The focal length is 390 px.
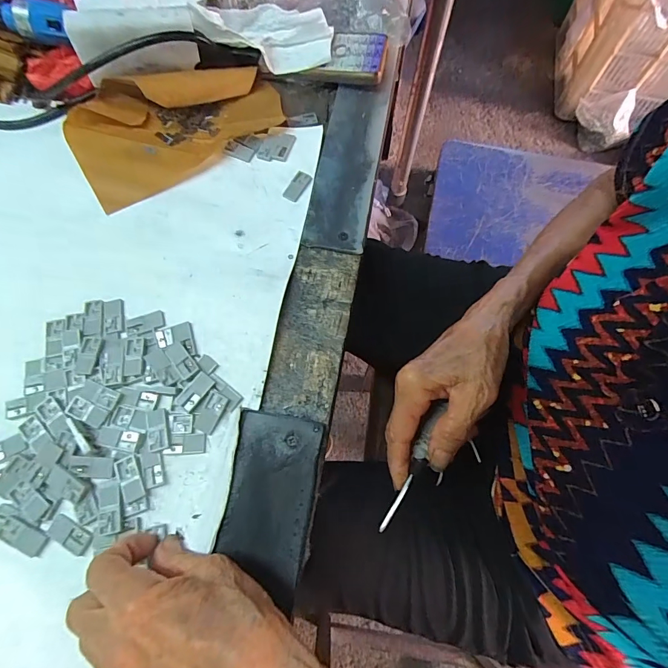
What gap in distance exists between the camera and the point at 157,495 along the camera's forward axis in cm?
25.7

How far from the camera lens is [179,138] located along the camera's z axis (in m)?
0.374

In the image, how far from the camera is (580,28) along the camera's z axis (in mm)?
1219

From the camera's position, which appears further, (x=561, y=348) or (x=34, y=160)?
(x=34, y=160)

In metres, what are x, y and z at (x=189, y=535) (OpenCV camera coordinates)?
(-0.089, 0.125, 0.243)

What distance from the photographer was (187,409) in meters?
0.271

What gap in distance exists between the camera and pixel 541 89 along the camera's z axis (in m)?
1.394

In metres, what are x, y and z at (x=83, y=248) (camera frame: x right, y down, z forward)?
(-0.210, -0.072, 0.331)

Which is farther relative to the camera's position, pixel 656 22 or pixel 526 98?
pixel 526 98

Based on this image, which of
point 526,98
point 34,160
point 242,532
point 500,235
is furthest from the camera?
point 526,98

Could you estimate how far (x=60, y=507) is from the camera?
251 millimetres

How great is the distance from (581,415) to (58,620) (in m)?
0.344

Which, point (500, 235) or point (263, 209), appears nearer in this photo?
point (263, 209)

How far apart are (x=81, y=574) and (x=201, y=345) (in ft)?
0.513

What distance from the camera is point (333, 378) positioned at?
0.286 metres

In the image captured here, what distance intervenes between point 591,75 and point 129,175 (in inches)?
54.35

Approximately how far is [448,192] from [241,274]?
2.852 feet

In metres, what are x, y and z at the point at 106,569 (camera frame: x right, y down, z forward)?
(-0.112, 0.116, 0.194)

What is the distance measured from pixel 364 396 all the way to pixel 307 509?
2.386 ft

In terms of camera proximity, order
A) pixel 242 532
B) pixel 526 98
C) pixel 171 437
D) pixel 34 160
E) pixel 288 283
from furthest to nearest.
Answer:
pixel 526 98
pixel 34 160
pixel 288 283
pixel 171 437
pixel 242 532

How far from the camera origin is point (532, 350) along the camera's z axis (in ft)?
0.941

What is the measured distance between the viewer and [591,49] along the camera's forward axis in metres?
1.108

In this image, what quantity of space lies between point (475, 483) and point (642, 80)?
4.634 feet
